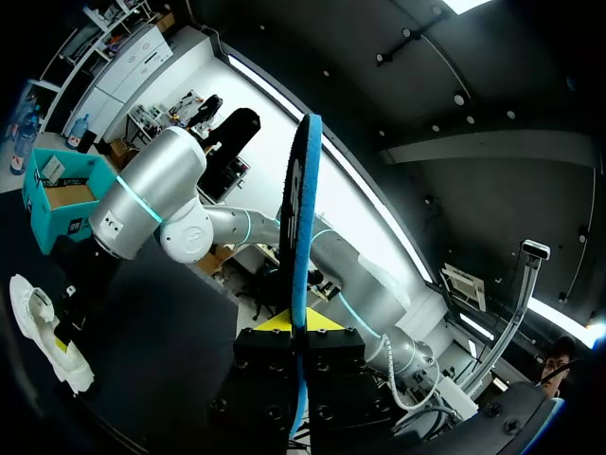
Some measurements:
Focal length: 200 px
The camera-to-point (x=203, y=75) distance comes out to two hundred forty-five centimetres.
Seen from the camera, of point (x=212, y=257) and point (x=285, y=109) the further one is point (x=285, y=109).
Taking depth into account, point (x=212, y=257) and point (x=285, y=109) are two hundred sixty centimetres apart.
